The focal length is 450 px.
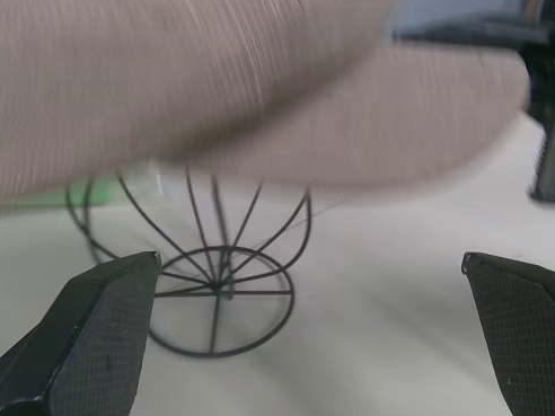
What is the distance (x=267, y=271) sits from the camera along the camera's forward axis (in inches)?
14.94

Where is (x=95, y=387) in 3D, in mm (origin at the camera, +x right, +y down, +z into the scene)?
(-28, 28, 66)

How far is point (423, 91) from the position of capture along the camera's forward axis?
0.14 metres

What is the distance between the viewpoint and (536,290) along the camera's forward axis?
0.251 ft

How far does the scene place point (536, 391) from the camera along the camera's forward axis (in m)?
0.07

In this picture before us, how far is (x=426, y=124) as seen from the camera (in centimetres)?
14.1

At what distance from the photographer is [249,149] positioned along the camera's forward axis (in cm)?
13.7

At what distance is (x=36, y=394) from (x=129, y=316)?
0.091 ft

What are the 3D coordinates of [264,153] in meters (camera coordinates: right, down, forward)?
(-0.004, -0.016, 0.137)

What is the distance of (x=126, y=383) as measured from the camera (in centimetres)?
7.9

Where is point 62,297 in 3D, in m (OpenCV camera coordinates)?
(-0.036, 0.015, 0.073)

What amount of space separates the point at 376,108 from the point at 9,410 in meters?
0.12

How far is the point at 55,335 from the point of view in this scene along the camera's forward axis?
6.3cm

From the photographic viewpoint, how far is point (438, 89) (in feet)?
0.48
